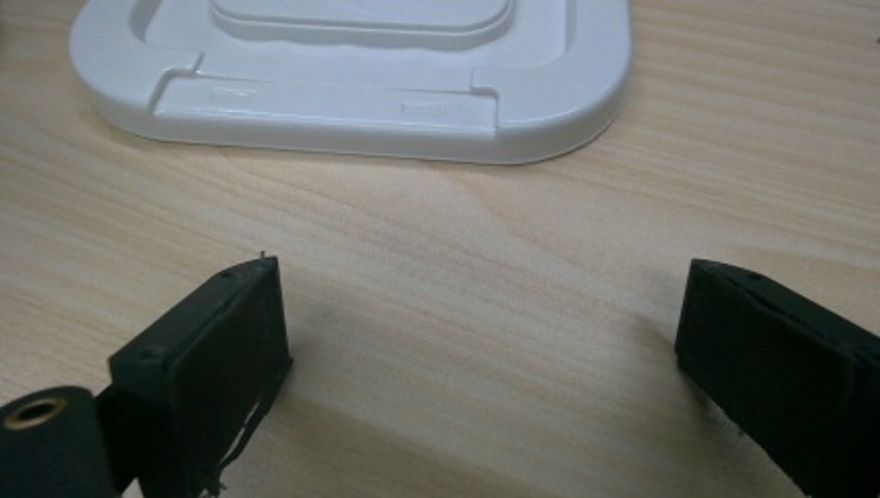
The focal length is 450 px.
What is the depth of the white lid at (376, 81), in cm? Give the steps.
Physical span: about 14.8 cm
Endpoints: (84, 81), (623, 81)
Span in the image = 623 - 84 = 539 px
Depth = focal length * physical span / span in the image = 450 * 14.8 / 539 = 12.4 cm
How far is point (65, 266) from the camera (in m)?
0.111
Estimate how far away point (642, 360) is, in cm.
9.9
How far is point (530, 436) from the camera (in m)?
0.092
